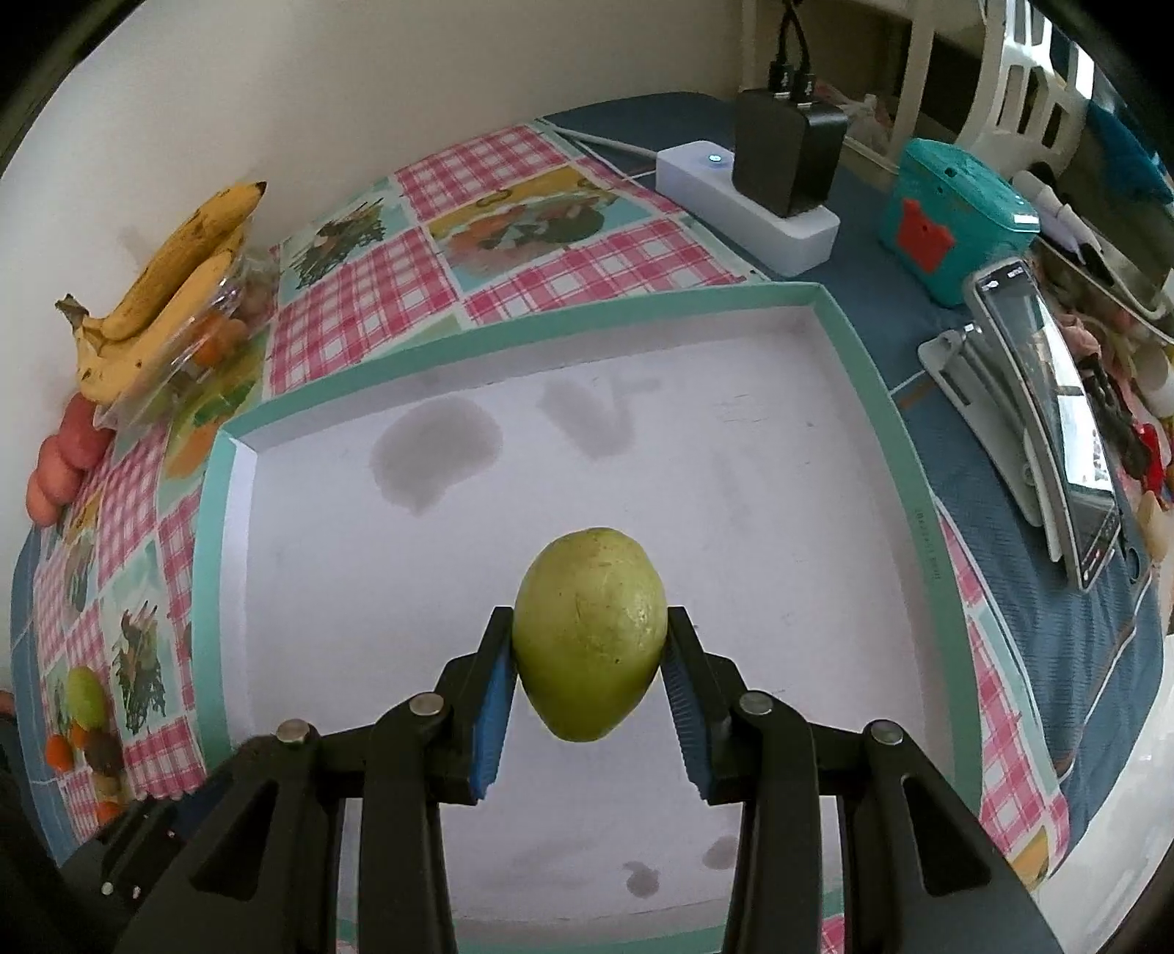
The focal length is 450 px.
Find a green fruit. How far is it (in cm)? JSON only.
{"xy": [588, 614], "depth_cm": 9.5}
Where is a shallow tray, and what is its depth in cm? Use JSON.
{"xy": [381, 505], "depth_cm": 17.6}
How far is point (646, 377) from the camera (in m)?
0.18
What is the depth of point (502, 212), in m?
0.24
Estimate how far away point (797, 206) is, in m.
0.17
